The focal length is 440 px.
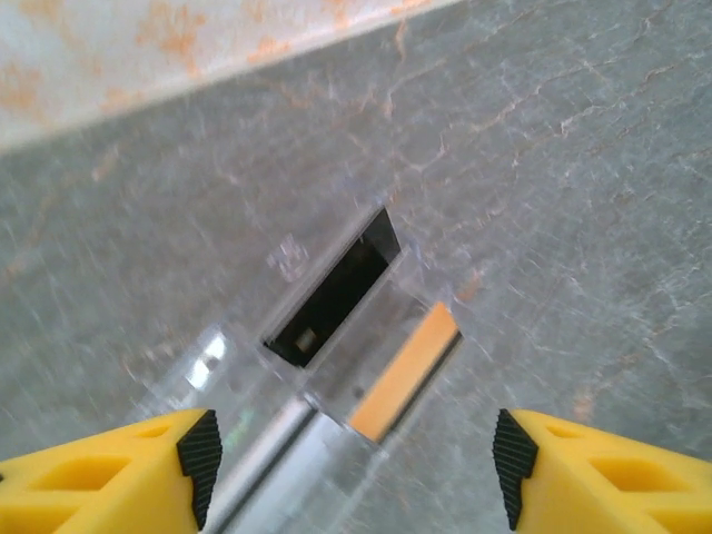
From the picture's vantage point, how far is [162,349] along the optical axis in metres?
0.304

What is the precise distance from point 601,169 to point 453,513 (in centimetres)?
25.9

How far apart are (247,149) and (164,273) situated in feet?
0.387

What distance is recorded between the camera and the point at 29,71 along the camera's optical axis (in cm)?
34.5

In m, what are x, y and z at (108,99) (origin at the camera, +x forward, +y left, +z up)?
(0.382, 0.213, 0.148)

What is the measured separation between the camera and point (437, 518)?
0.841 ft

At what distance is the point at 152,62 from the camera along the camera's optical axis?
0.372 meters

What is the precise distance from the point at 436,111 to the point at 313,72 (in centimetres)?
11.2

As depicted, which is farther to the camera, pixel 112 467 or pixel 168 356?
pixel 168 356

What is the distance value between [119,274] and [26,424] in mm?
117

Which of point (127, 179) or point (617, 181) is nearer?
point (617, 181)

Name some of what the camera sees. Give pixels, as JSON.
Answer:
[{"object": "clear plastic tray", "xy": [210, 361]}]

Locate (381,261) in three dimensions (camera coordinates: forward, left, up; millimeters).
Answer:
(240, -17, 3)

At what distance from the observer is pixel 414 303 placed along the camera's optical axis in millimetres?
300

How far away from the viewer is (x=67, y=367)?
0.306m

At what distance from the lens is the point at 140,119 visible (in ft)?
1.227

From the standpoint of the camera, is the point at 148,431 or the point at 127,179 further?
the point at 127,179

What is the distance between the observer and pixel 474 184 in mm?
326
